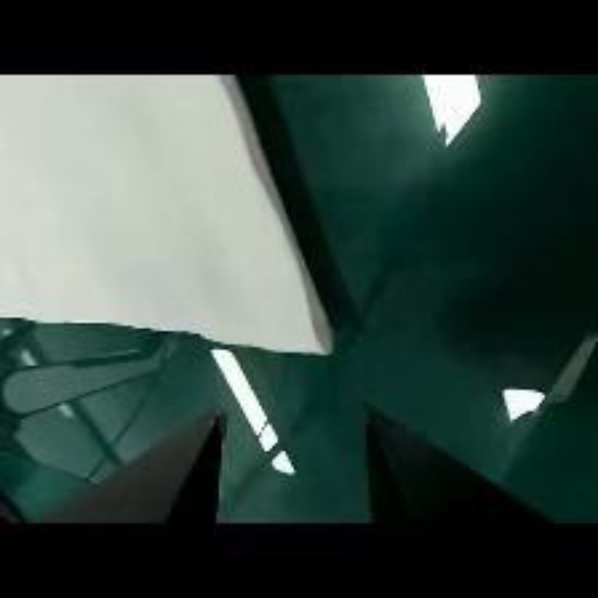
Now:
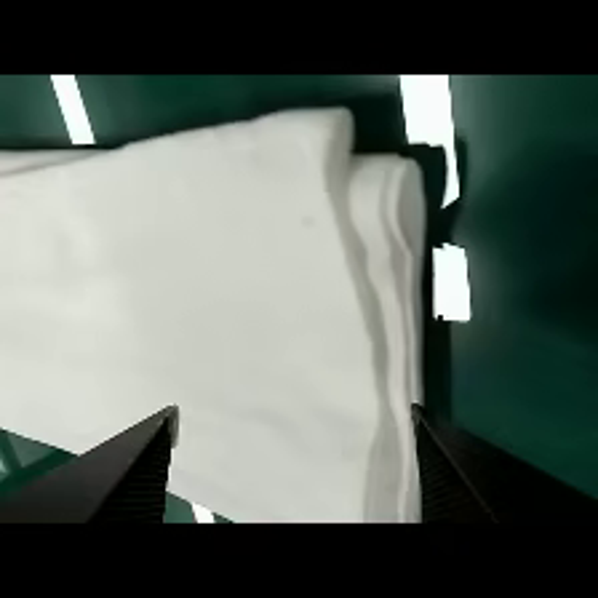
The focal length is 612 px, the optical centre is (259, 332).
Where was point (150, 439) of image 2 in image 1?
on the gripper
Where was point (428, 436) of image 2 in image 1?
on the gripper
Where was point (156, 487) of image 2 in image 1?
on the gripper
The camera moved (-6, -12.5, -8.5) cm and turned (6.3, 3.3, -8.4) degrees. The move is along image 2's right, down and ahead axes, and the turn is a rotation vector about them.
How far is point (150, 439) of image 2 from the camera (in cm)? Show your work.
Match in image 1: it moves with the camera, so can't triangulate
Estimated depth ≈ 14.6 cm
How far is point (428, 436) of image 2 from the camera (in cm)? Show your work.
Match in image 1: it moves with the camera, so can't triangulate
Estimated depth ≈ 15.9 cm
